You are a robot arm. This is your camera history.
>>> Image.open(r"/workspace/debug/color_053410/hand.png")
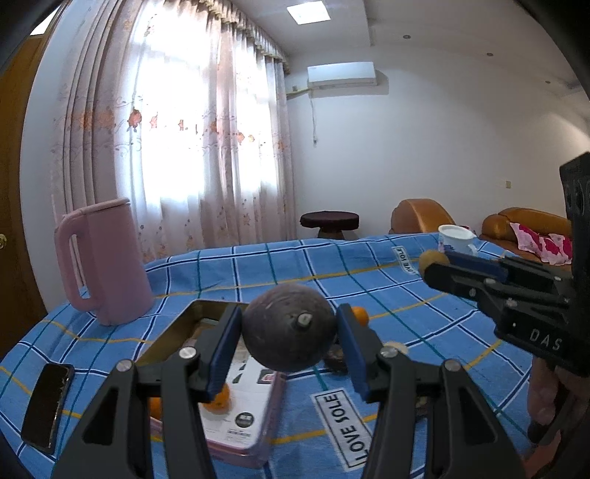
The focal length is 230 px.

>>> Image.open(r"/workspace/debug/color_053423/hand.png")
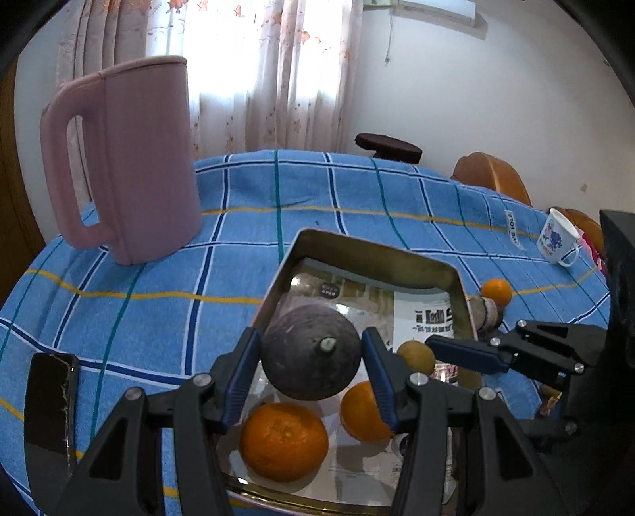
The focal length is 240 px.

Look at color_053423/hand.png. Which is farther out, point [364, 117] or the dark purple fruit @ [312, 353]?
point [364, 117]
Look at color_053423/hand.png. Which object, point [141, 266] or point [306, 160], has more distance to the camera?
point [306, 160]
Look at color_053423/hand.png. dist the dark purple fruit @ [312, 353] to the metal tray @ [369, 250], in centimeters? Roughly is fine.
around 14cm
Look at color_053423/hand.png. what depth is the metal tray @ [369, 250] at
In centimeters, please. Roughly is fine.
around 21cm
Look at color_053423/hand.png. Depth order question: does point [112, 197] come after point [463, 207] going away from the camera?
no
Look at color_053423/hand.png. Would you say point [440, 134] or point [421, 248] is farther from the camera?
point [440, 134]
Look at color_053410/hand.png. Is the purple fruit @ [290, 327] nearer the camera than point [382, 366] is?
no
